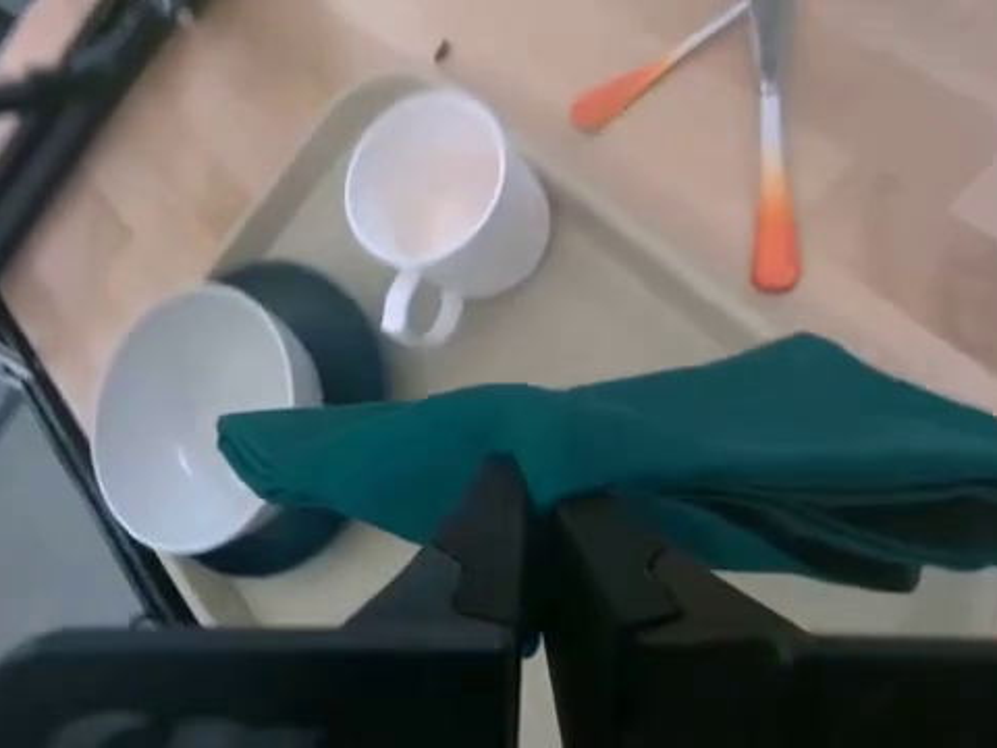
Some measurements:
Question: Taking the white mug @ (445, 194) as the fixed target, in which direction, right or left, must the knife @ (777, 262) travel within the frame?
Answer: left

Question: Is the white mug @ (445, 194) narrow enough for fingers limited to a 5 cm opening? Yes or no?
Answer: no

